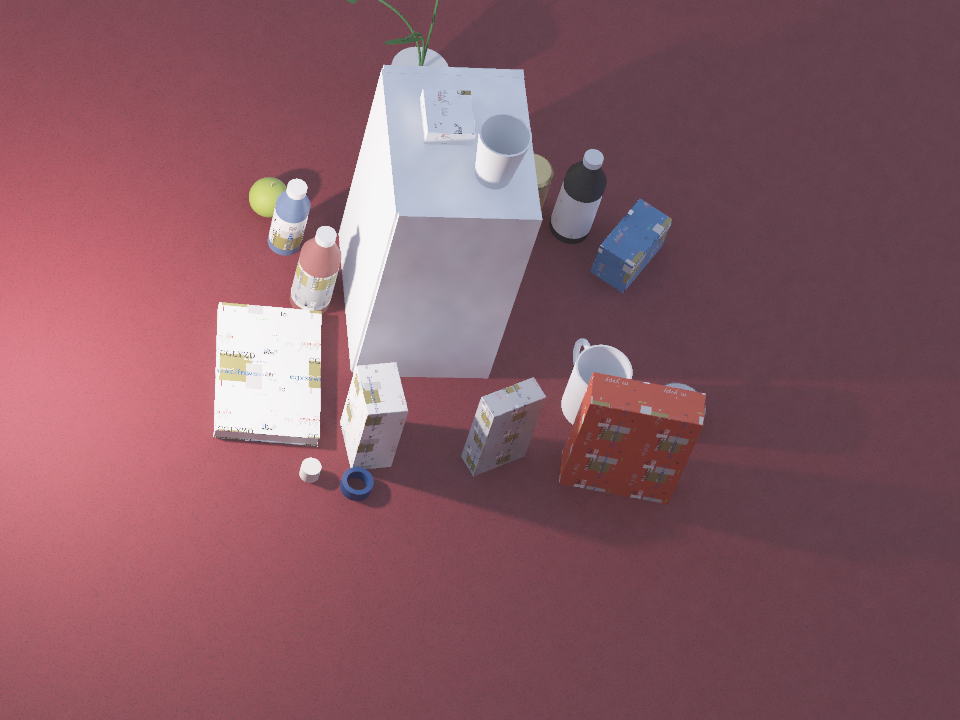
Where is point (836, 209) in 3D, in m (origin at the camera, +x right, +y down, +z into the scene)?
(0.570, -0.241, 5.626)

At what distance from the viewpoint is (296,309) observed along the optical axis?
5.306 meters

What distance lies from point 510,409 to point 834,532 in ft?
1.826

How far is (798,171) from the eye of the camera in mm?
5654

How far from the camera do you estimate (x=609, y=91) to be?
567.3cm

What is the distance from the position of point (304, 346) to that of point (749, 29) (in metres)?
1.025

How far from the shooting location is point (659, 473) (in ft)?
17.044

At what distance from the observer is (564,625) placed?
16.788 ft

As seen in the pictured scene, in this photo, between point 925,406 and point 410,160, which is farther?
point 925,406

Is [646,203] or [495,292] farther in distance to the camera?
[646,203]

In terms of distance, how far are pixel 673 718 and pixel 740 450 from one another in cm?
48.2

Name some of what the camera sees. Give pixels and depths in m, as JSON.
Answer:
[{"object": "box", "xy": [632, 438], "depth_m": 5.125}, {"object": "cup", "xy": [500, 149], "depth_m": 5.004}]

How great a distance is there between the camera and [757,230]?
557.4 centimetres

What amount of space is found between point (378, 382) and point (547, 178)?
501 millimetres

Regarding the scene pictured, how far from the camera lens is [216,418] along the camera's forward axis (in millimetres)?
5175

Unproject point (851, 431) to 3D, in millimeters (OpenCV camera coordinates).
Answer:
(570, 110, 5397)

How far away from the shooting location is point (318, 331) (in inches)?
208.32
